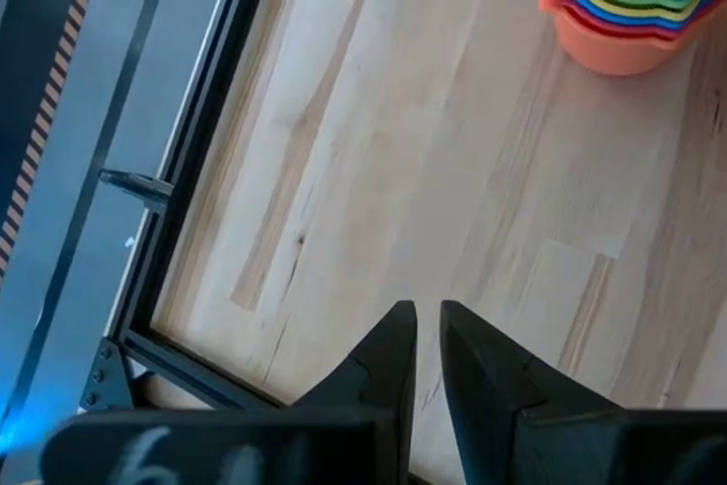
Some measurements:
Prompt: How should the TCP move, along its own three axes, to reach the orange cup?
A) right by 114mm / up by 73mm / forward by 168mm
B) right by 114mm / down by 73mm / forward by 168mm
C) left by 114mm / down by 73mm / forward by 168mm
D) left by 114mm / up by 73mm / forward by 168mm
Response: A

